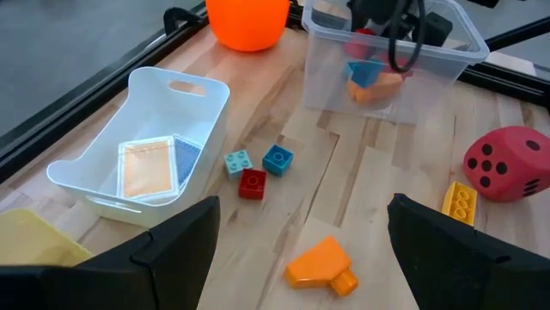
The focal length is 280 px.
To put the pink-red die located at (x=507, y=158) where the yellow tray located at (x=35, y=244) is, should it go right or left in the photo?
Left

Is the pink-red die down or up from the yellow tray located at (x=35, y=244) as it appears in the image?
Up

